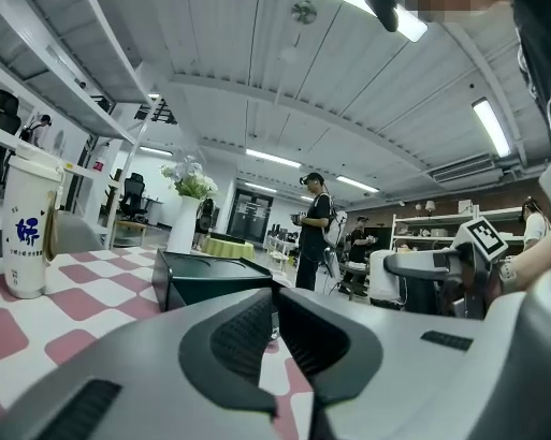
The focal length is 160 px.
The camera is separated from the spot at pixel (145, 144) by 3.80 m.
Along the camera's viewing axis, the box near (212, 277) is 0.29 m out.
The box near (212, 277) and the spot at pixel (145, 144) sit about 5.69 m from each other.
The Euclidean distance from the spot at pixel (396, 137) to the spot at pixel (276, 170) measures 3.04 m.
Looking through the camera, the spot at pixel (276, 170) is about 4.46 m away.
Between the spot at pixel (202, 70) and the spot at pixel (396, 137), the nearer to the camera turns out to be the spot at pixel (202, 70).
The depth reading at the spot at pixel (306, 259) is 1.76 m.
